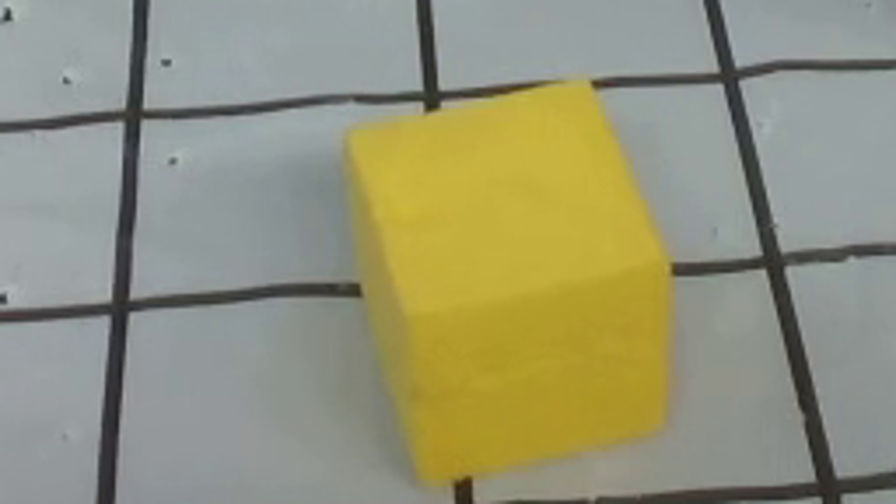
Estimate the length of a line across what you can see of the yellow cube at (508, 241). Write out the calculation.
Actual span ≈ 4.8 cm
Opposite edges: (478, 106), (556, 454)
Span in the image = √((556 − 478)² + (454 − 106)²) = 357 px
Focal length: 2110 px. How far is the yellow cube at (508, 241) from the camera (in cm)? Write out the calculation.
Depth = focal length × actual span ÷ span in the image = 2110 × 4.8 ÷ 357 = 28.4 cm
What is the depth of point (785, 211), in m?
0.318
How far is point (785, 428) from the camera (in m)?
0.288
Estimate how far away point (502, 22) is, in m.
0.353
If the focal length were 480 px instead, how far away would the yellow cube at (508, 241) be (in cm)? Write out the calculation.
Depth = focal length × actual span ÷ span in the image = 480 × 4.8 ÷ 357 = 6.5 cm
